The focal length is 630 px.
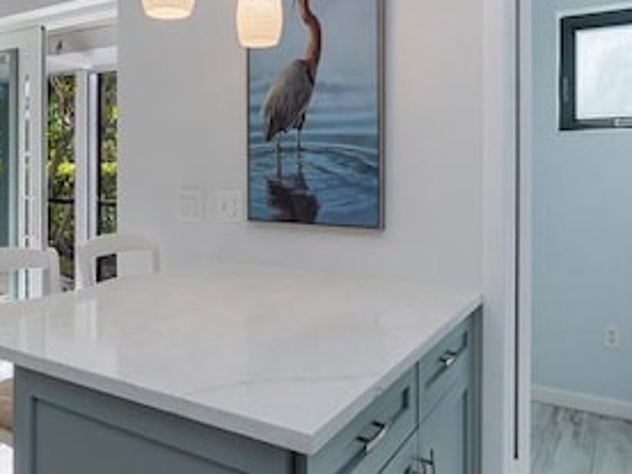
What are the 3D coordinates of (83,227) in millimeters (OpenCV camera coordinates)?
(-1498, -61, 3853)

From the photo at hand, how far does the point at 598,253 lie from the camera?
3.47m

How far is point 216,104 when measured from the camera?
2305 millimetres

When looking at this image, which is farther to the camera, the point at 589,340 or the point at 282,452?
the point at 589,340

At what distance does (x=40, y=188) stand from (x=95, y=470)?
96.9 inches

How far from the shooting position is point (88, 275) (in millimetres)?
2199

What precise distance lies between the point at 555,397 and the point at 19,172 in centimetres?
308

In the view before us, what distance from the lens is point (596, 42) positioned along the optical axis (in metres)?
3.44

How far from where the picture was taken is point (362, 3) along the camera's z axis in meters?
2.00

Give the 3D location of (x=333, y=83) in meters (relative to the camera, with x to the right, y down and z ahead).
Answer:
(0.04, -0.51, 2.07)

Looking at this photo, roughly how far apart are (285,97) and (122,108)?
809 mm

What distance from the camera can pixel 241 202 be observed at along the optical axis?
229 centimetres

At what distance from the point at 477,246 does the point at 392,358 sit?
0.79 m

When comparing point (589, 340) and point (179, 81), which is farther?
point (589, 340)

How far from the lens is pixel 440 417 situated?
163cm

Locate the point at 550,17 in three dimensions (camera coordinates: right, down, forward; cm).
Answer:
(117, -116, 346)

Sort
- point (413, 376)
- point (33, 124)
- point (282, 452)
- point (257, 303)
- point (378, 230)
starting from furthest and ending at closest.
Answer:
1. point (33, 124)
2. point (378, 230)
3. point (257, 303)
4. point (413, 376)
5. point (282, 452)

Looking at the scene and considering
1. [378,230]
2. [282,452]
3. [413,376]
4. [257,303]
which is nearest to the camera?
[282,452]

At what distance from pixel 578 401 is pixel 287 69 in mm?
2425

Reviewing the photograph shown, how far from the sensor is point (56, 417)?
1.20 metres

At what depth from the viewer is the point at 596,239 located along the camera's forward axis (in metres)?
3.47

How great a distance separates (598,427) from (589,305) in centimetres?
57

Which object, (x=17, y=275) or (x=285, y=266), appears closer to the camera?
(x=285, y=266)
